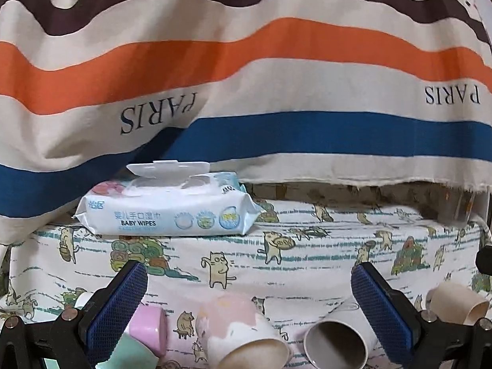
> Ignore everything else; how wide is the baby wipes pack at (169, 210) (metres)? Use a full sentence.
A gripper closing on the baby wipes pack at (169, 210) needs an opening of about 0.086 m.
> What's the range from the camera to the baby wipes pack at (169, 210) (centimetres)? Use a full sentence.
The camera sees the baby wipes pack at (169, 210) at a depth of 24.9 cm.
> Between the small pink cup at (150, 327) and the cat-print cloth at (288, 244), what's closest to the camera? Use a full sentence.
Of the small pink cup at (150, 327) and the cat-print cloth at (288, 244), the one in front from the camera's view is the small pink cup.
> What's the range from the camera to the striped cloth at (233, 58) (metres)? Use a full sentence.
Along the camera's viewing axis, the striped cloth at (233, 58) is 0.319 m out.
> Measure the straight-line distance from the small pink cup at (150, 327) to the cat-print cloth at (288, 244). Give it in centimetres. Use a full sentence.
The actual distance between the small pink cup at (150, 327) and the cat-print cloth at (288, 244) is close to 19.1 cm.
